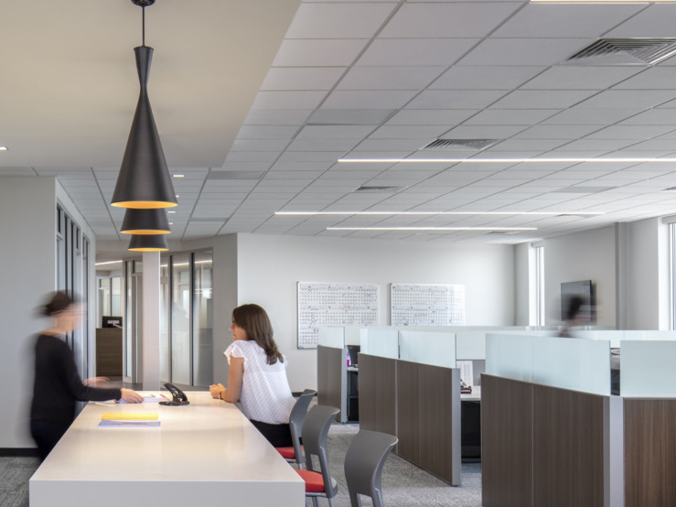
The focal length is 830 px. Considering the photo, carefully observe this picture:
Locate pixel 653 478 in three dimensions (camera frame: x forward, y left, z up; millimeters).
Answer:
(4748, -1703, -1234)

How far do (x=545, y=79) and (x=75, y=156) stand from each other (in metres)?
3.46

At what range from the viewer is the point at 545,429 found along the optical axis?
550 centimetres

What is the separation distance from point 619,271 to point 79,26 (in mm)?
11316

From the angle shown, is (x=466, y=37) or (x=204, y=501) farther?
(x=466, y=37)

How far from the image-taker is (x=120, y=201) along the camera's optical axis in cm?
309

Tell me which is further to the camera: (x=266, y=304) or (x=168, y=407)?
(x=266, y=304)

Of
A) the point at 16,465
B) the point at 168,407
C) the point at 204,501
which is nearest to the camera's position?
the point at 204,501

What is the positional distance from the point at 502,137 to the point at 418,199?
3.34 meters

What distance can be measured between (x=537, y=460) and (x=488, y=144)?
283 cm

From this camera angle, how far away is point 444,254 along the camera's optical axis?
15.9 m

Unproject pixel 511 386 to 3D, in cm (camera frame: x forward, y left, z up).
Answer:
(607, -121, -95)

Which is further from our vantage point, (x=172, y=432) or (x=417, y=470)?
(x=417, y=470)

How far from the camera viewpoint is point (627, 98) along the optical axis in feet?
19.3

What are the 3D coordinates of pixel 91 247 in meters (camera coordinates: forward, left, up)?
(14.18, 4.33, 0.11)

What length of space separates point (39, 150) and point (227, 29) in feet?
10.1

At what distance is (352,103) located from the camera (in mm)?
5756

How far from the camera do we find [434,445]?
7859mm

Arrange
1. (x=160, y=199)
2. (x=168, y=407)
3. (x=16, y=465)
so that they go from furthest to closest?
(x=16, y=465), (x=168, y=407), (x=160, y=199)

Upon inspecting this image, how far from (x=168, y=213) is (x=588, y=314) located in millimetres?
6602

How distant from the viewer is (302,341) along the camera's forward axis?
48.5 ft

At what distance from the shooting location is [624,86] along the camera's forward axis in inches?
219

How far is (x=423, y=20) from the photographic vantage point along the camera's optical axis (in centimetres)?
419
